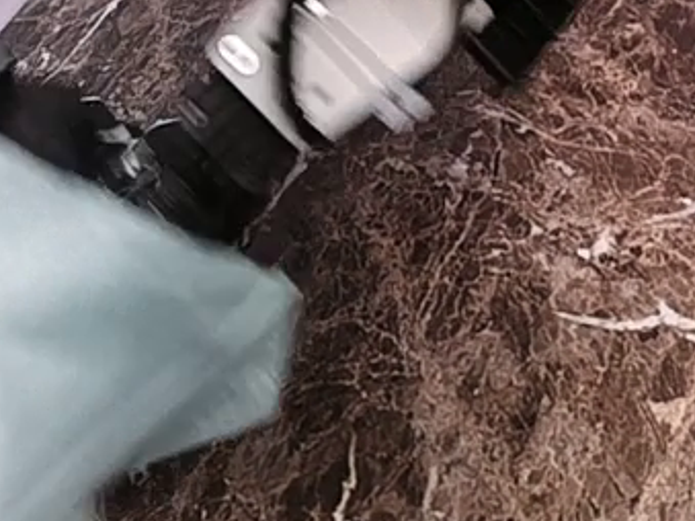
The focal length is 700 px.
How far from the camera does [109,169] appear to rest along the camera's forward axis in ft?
0.601

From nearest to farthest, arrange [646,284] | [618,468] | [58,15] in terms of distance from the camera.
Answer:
[618,468] < [646,284] < [58,15]

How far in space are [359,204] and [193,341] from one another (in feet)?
0.525

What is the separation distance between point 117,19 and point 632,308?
0.429 metres

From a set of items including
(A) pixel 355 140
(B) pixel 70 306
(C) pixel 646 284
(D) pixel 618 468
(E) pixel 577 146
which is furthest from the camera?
(A) pixel 355 140

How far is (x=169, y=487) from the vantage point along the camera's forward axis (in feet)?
0.940

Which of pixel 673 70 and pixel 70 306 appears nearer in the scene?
pixel 70 306

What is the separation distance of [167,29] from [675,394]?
40.6cm

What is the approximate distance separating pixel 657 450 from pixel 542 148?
15.3 cm

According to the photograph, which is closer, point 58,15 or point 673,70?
point 673,70

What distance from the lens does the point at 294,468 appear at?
277mm

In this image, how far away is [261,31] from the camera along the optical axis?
0.580 feet

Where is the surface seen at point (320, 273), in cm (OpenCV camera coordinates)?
(-1.2, 0.6, 32.5)

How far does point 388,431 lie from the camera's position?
275mm

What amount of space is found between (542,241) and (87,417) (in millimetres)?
202

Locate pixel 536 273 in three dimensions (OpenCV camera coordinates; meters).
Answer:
(0.081, 0.006, 0.295)

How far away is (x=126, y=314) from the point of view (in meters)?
0.182

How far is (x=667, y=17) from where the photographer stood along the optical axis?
35.2cm

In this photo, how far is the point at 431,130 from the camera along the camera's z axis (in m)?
0.354

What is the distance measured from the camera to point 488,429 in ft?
0.866

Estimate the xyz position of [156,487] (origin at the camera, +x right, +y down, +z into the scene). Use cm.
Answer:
(-8.2, 9.9, 28.8)

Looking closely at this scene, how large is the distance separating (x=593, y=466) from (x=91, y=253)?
0.190m

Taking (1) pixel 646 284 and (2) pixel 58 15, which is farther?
(2) pixel 58 15
